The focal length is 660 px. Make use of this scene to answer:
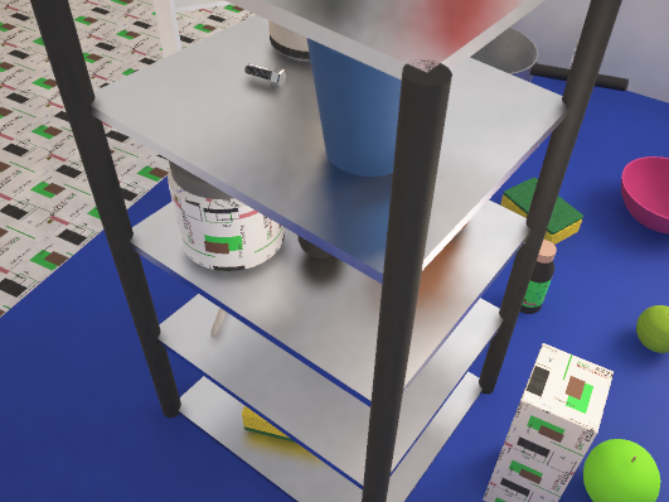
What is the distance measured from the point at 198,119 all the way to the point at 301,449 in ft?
1.371

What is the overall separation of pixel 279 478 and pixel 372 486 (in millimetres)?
215

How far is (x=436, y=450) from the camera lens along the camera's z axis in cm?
74.7

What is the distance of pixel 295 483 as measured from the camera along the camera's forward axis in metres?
0.725

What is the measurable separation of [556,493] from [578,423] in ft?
0.411

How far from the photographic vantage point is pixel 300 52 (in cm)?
52.8

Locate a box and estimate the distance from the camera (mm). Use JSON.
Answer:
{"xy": [548, 434], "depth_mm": 581}

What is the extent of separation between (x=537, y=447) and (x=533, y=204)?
22.5 cm

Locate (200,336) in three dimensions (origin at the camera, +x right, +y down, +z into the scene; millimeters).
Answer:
(-132, 85, 689)

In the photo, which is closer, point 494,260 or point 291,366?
point 494,260

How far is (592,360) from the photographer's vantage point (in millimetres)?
841

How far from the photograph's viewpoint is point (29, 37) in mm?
2591

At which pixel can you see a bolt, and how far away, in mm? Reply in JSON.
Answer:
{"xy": [267, 73], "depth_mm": 509}

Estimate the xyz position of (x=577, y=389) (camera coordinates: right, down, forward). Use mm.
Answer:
(218, 124, 575)

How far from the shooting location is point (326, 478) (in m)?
0.728

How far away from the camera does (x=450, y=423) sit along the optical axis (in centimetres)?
77.1

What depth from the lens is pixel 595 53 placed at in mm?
468

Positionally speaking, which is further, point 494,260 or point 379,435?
point 494,260
